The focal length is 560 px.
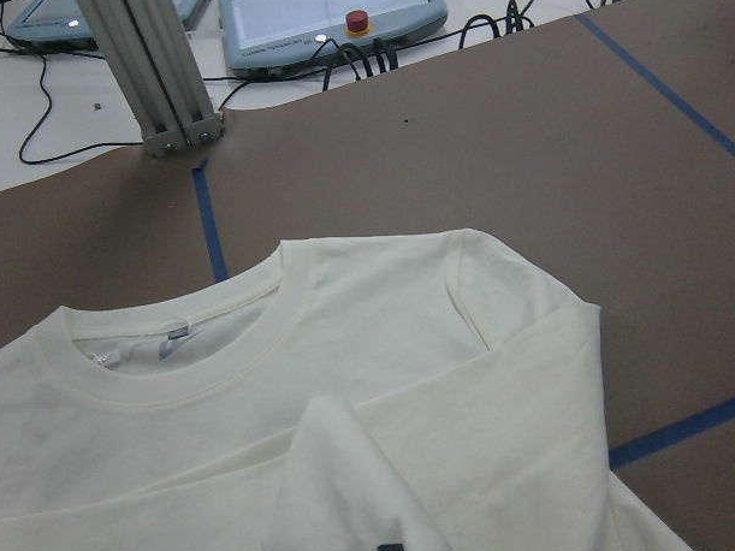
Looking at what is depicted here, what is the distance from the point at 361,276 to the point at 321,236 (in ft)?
0.17

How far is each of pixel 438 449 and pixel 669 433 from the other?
0.413 feet

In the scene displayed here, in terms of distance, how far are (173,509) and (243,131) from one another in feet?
1.08

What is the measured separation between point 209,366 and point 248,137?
232mm

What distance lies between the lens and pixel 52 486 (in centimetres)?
32.4

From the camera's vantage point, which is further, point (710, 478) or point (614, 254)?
point (614, 254)

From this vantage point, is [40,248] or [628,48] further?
[628,48]

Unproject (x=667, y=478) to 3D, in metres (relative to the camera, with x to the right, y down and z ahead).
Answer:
(0.156, 0.106, 0.290)

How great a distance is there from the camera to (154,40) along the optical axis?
426 millimetres

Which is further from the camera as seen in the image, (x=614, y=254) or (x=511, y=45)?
(x=511, y=45)

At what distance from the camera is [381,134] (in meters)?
0.49

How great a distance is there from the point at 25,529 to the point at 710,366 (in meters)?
0.40

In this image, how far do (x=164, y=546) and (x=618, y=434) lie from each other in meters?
0.25

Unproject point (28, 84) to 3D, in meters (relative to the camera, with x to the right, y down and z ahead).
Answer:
(-0.491, -0.276, 0.810)

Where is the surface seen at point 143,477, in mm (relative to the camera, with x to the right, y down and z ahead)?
(-129, 116, 322)

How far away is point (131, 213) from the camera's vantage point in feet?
1.52

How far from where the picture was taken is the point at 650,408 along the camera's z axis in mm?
313

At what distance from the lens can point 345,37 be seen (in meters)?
0.72

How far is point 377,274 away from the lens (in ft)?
1.29

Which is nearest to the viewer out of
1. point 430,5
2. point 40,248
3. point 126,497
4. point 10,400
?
point 126,497

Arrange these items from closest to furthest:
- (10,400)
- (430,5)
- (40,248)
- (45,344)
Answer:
(10,400) < (45,344) < (40,248) < (430,5)

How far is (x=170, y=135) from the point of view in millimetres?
483

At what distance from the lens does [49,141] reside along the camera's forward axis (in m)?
0.72
